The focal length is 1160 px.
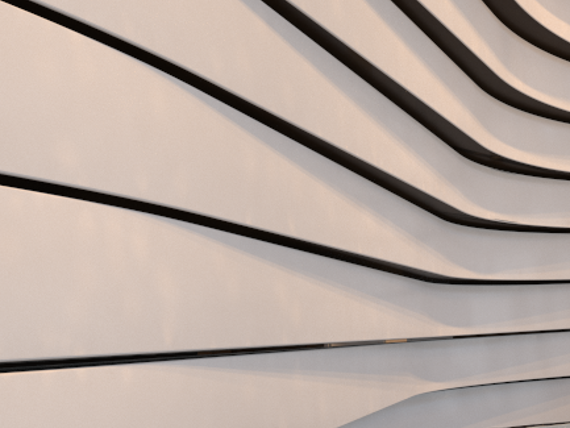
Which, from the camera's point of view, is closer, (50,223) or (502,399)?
(50,223)

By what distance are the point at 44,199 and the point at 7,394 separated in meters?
0.21

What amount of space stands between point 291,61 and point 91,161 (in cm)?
71

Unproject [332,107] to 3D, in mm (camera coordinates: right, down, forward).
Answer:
(88, -193, 2156)

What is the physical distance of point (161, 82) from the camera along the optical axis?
4.87ft

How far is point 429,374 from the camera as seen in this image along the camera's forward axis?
148 inches

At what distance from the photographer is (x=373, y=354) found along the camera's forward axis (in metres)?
2.90

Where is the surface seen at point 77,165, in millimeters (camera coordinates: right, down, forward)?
(-218, -49, 1274)

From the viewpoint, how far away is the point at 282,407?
198 cm

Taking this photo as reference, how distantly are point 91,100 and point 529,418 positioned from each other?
330cm

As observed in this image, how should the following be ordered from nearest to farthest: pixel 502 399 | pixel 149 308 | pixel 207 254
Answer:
pixel 149 308
pixel 207 254
pixel 502 399

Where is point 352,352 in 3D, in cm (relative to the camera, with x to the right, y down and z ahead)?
(15, 31, 263)

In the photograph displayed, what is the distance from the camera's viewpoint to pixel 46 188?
130 cm

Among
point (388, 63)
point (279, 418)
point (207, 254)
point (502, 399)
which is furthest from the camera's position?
point (502, 399)

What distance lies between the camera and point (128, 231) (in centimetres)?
138

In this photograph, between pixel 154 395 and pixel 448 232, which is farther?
pixel 448 232

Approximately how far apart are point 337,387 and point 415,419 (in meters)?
1.51

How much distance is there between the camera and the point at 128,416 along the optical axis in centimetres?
134

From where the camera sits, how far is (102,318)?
51.1 inches

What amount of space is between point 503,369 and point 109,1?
3.06 m

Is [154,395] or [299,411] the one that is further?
[299,411]

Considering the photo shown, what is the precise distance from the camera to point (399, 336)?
2990 millimetres

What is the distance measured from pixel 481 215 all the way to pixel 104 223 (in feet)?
7.84
